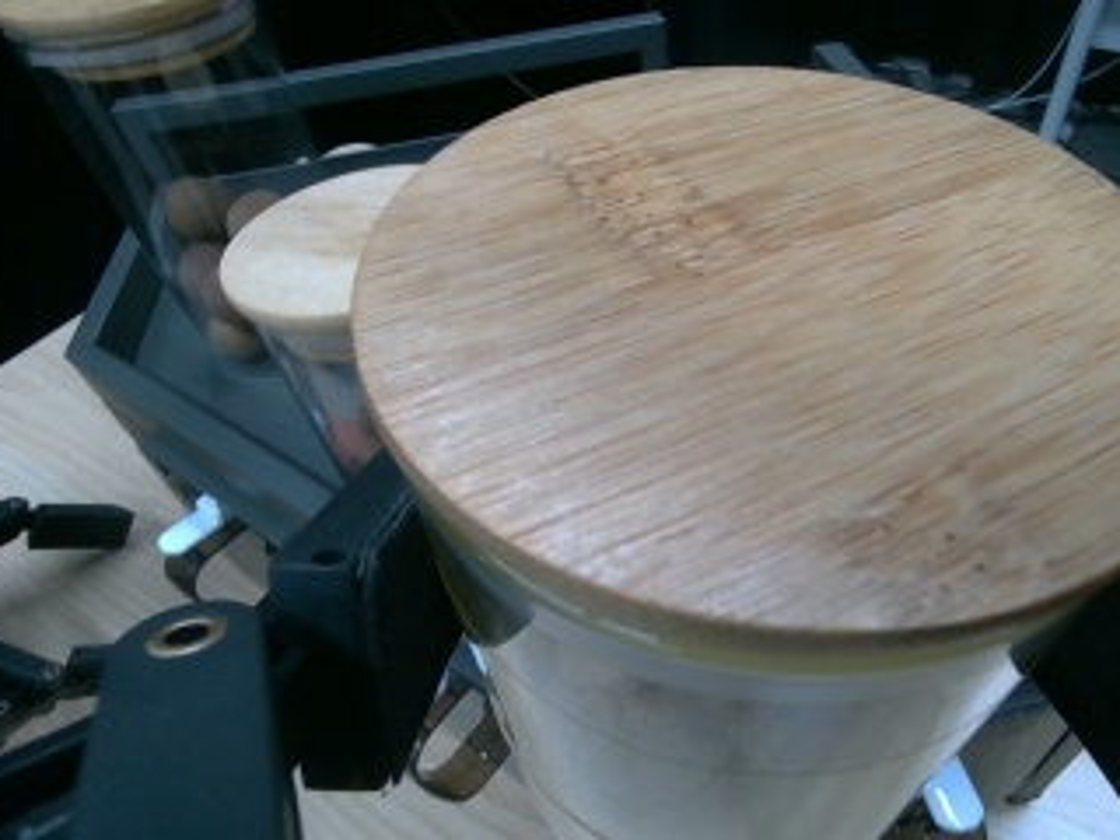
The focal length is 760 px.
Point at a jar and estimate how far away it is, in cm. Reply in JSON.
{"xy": [152, 71], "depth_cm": 20.3}
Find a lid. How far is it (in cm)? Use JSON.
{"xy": [792, 348], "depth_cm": 6.2}
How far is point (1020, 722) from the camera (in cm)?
19.4
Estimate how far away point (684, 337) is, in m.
0.063
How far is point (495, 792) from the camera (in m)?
0.300
